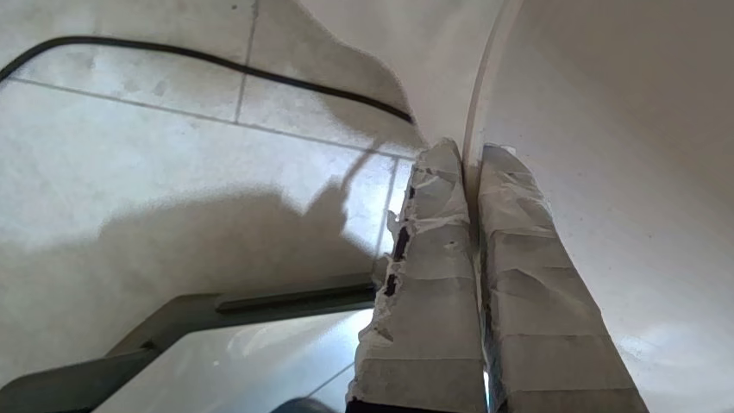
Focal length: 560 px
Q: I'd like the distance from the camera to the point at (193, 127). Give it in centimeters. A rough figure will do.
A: about 61 centimeters
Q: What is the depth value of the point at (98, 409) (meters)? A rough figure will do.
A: about 0.43 meters
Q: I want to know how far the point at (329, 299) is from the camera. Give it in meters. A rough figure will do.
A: about 0.43 meters
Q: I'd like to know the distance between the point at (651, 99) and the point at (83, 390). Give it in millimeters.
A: about 434 millimeters
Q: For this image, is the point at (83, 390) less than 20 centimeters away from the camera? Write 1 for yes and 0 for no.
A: 0
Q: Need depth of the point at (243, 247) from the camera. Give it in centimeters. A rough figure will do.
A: about 65 centimeters
